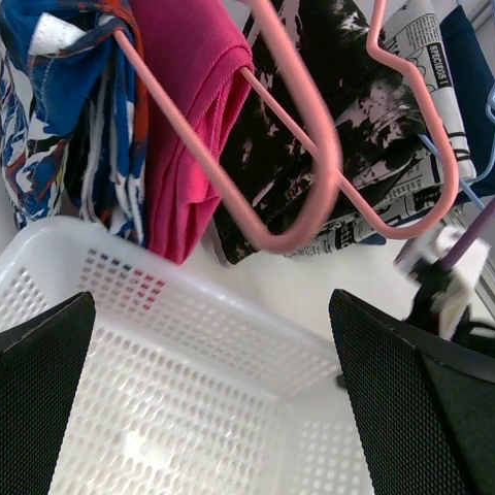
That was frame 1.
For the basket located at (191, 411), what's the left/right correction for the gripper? left: 2.3 centimetres
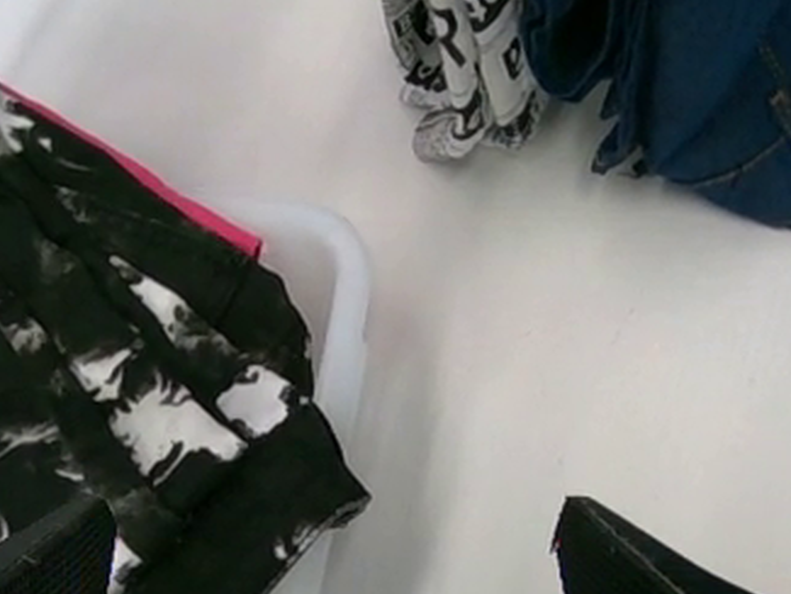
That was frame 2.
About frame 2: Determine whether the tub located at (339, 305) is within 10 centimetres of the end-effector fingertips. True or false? false
